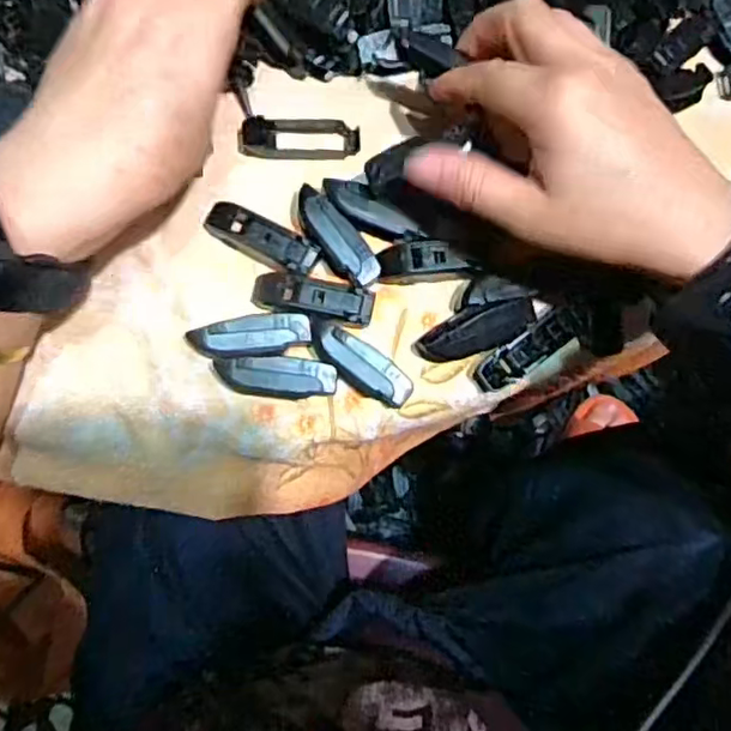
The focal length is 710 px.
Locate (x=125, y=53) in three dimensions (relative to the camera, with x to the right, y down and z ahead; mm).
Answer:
(-88, -115, 260)

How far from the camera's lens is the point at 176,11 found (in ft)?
0.873

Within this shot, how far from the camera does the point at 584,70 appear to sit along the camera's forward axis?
0.879ft

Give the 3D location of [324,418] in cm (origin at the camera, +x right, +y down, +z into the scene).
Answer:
(-1.9, 2.5, 33.1)

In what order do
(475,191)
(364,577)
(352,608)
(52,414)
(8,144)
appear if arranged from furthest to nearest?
1. (364,577)
2. (352,608)
3. (52,414)
4. (475,191)
5. (8,144)

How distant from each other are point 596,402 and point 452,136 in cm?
59.2

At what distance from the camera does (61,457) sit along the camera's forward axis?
0.330 meters

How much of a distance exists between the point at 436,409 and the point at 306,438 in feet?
0.212

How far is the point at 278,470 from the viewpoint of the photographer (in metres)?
0.367

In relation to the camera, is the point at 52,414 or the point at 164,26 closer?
the point at 164,26

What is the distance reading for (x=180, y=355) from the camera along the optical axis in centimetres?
32.6

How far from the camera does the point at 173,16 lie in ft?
0.872

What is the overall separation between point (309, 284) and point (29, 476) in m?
0.164

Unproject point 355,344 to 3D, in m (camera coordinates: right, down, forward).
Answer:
(-0.005, -0.010, 0.321)

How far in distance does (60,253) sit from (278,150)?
13.0 cm

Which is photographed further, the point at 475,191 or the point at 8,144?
the point at 475,191

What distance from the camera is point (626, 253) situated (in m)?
0.272

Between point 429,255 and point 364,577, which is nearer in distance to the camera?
point 429,255

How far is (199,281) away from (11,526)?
22.3cm

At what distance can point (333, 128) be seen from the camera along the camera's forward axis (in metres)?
0.351

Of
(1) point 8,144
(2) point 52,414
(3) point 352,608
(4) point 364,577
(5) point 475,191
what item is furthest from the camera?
(4) point 364,577

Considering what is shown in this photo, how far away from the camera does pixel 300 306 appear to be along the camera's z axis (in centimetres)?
32.5

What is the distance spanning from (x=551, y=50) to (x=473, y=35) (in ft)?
0.161
